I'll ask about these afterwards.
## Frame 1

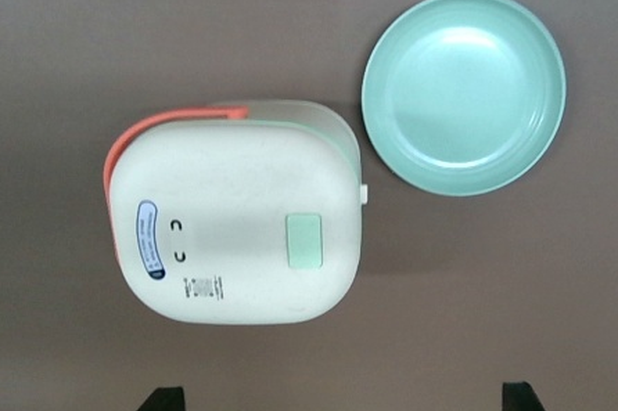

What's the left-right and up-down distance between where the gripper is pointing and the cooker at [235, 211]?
left 10.0 cm; up 1.1 cm

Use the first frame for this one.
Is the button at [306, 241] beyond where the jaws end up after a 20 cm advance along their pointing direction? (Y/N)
Y

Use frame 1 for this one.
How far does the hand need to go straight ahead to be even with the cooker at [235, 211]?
23.9 cm

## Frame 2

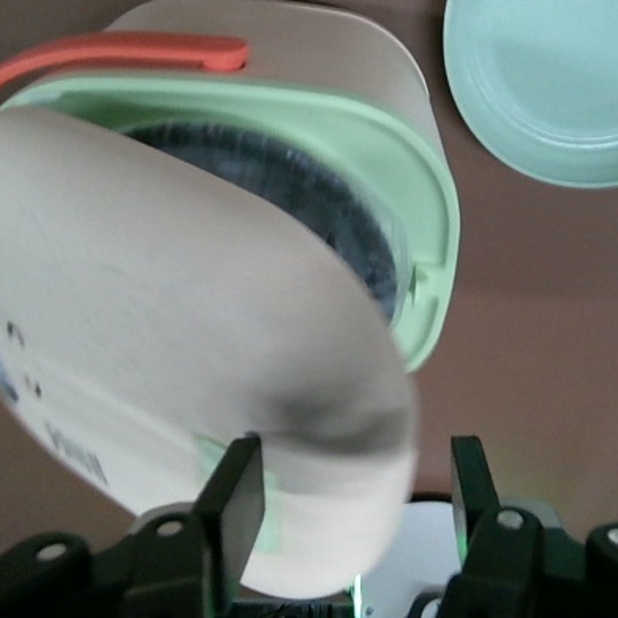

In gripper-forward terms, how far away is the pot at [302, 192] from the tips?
7.2 cm

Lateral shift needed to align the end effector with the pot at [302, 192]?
left 2.6 cm

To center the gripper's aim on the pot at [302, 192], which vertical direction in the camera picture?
up

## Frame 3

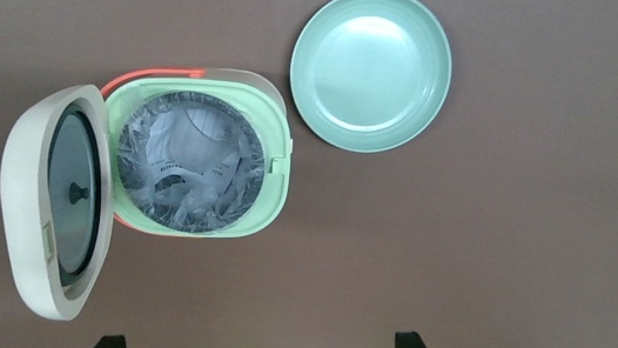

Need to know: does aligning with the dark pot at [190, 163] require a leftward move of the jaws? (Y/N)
Y

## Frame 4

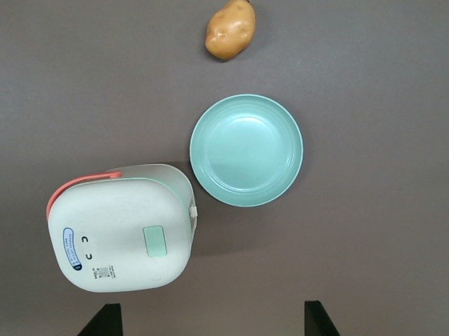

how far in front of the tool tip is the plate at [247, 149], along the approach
42.4 cm

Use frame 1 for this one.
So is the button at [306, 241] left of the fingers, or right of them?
left

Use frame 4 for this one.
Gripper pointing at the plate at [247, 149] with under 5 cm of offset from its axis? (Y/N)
N

